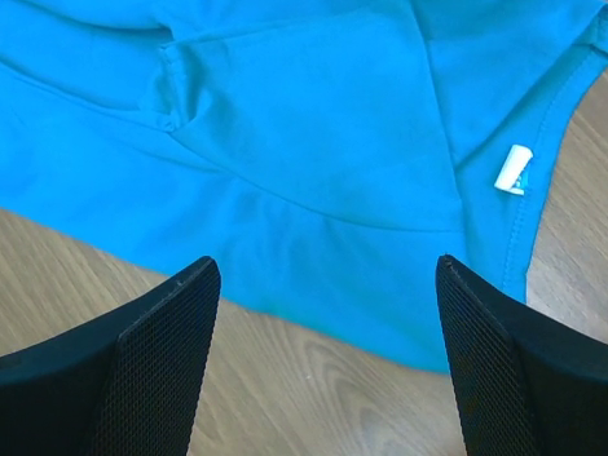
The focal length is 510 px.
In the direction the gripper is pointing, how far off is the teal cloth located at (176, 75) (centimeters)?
15.9 centimeters
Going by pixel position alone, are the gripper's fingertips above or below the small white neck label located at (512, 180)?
below
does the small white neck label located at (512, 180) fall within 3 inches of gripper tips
no
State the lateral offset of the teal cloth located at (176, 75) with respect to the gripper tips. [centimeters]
left by 8.8 centimeters
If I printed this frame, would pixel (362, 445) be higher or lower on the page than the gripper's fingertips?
lower
